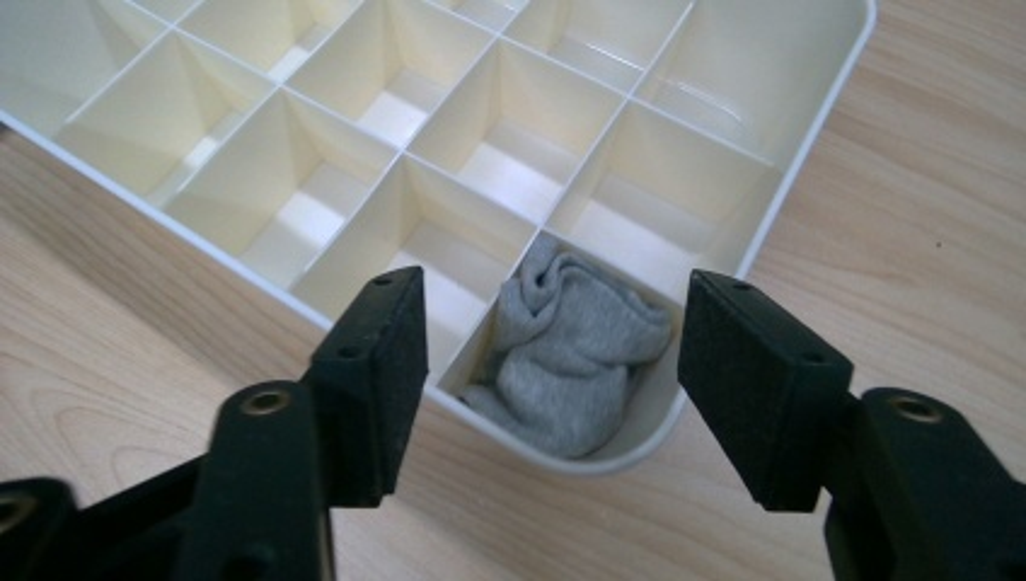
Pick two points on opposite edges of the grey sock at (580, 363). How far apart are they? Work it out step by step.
Real span ≈ 5.4 cm
Opposite edges: (497, 312), (631, 395)
Span in the image = √((631 - 497)² + (395 - 312)²) = 158 px
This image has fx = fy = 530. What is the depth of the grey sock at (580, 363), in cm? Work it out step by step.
Distance = focal length · real span / span in the image = 530 · 5.4 / 158 = 18.1 cm
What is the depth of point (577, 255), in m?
0.179
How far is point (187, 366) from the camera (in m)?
0.210
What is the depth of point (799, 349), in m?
0.073
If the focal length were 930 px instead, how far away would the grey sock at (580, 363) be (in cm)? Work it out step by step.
Distance = focal length · real span / span in the image = 930 · 5.4 / 158 = 31.8 cm
